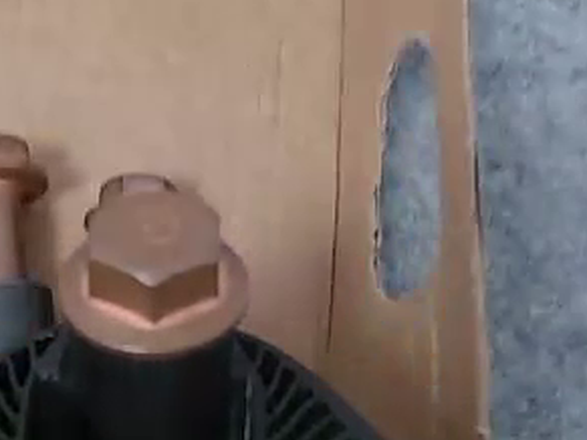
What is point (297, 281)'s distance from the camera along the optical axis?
7.47 inches

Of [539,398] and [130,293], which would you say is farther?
[539,398]

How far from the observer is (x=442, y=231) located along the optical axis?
0.456ft

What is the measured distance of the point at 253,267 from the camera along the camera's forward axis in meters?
0.189

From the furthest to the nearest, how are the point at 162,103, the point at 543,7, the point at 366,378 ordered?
the point at 543,7 → the point at 162,103 → the point at 366,378

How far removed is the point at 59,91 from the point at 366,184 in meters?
0.071

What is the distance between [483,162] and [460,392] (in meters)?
0.100

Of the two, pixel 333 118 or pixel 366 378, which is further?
pixel 333 118

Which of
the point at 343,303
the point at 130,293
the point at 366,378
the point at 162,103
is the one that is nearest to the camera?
the point at 130,293

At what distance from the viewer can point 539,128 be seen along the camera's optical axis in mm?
224

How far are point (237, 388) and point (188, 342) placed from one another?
0.67 inches

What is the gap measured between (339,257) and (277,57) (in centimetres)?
5.3

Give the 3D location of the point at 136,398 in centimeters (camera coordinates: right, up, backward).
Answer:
(-1.9, -2.1, -10.9)

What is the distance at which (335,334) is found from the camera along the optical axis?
18.1 centimetres

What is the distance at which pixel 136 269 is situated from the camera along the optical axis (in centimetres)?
10.3

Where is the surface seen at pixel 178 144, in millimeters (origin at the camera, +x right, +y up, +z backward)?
(-25, 17, -198)

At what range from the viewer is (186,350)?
0.105 m

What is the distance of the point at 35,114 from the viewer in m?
0.193

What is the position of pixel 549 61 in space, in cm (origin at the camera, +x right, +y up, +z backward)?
(6.4, 4.0, -23.4)

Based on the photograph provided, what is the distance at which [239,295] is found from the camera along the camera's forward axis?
110 millimetres

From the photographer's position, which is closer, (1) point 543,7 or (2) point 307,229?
(2) point 307,229

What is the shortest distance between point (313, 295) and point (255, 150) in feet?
0.116
